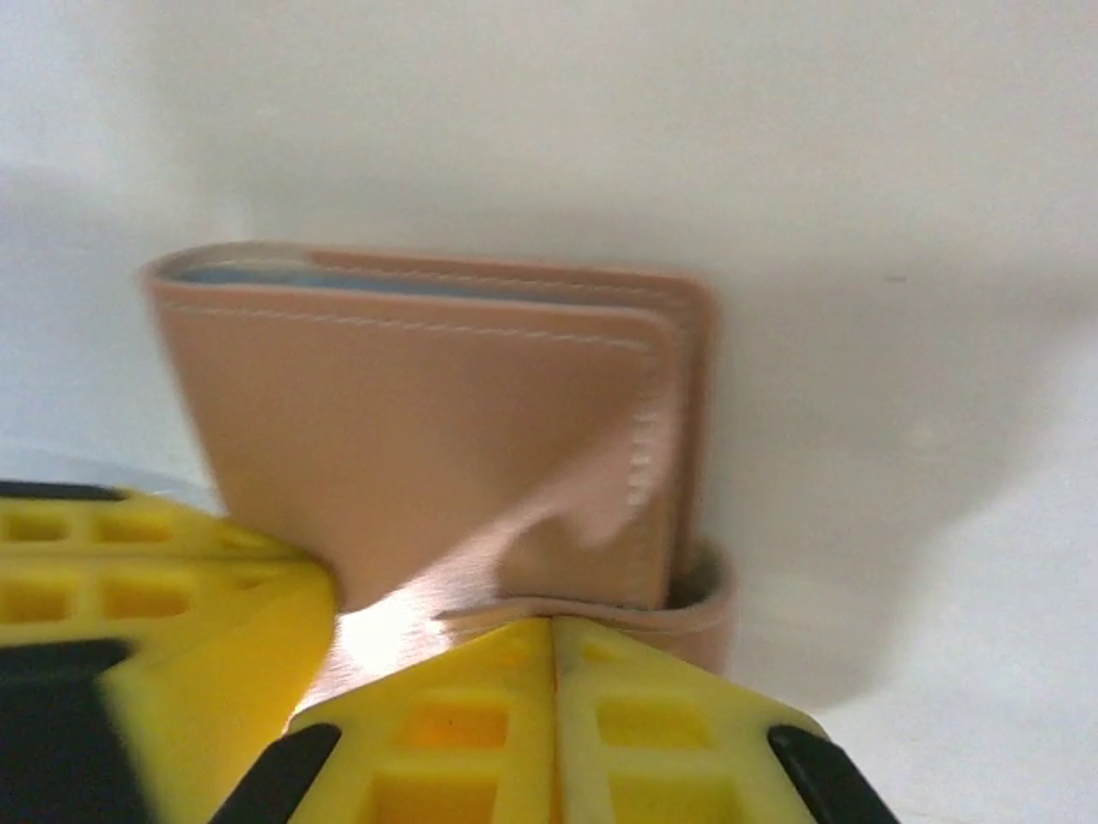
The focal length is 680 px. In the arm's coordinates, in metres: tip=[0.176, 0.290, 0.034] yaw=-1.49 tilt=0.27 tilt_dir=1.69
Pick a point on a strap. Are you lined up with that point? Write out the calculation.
Strap: at (601, 605)
Spot straight below the gripper: (587, 561)
Error right in the image ≈ 0.006 m
Error up in the image ≈ 0.007 m (measured parallel to the ground, though from here the point appears below the landing spot)
Image right, in the arm's axes = (cos(yaw), sin(yaw)) = (cos(-1.49), sin(-1.49)) = (0.081, -0.997)
Image up, in the arm's axes = (-sin(yaw), cos(yaw)) = (0.997, 0.081)
Move = error right × image right + error up × image up = 0.006 × (0.081, -0.997) + 0.007 × (0.997, 0.081) = (0.007, -0.005) m
Goal = tip + move = (0.176, 0.290) + (0.007, -0.005) = (0.183, 0.285) m
Distance to move = √(0.007² + (-0.005)²) = 0.009 m
Lined up (within 0.02 m)? 0.009 < 0.02, so yes
